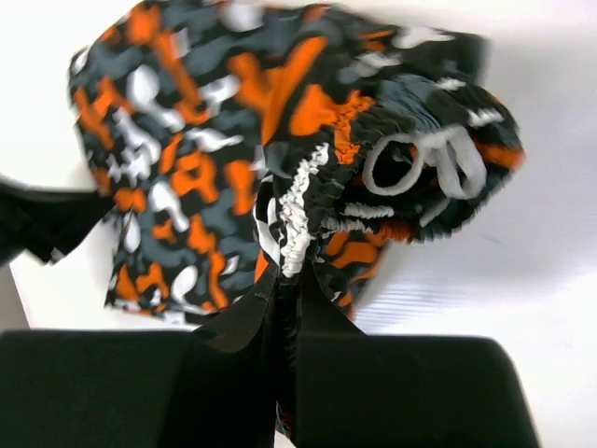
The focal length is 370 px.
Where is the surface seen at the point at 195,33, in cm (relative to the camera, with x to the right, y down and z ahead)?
(-9.2, -15.5, 29.9)

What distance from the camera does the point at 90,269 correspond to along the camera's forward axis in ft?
1.656

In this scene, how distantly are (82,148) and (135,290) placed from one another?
17.8 centimetres

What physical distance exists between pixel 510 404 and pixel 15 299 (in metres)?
0.793

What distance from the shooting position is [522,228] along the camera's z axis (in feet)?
0.867

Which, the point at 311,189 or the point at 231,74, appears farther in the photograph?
the point at 231,74

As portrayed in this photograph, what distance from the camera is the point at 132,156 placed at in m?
0.401

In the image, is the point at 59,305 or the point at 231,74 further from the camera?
the point at 59,305

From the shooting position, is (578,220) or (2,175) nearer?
(578,220)

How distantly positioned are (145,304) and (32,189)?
0.174m

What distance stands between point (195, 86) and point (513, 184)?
27.2 cm

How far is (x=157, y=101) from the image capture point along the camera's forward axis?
0.349 m

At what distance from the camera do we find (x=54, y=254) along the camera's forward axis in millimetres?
378

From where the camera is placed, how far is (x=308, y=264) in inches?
5.28

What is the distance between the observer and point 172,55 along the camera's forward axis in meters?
0.317

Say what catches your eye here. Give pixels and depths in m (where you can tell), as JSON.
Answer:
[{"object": "gathered elastic waistband", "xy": [300, 201], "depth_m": 0.114}, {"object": "looped white drawstring", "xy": [424, 159]}]

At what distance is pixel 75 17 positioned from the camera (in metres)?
0.409

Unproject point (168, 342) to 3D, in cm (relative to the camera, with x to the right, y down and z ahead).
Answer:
(-1.3, 1.1, 3.4)
